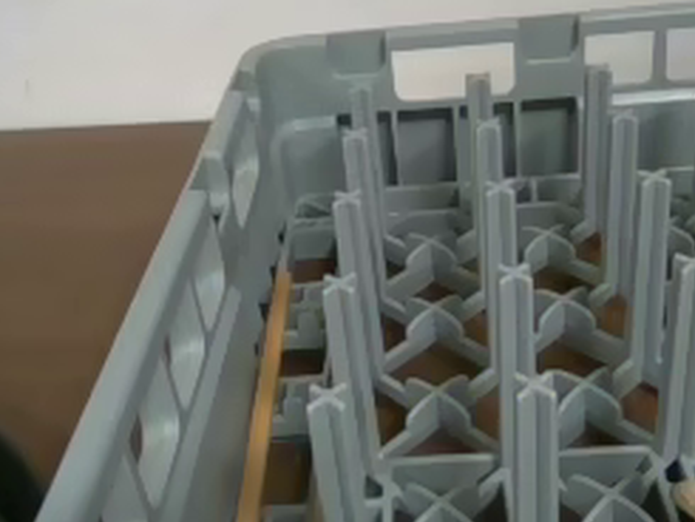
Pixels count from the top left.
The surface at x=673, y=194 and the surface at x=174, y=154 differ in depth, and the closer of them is the surface at x=673, y=194.
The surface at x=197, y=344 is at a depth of 0.300 meters.
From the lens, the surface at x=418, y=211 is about 0.463 meters away.
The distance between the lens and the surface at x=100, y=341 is 0.437 meters.
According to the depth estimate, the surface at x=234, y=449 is 0.325 meters from the camera.
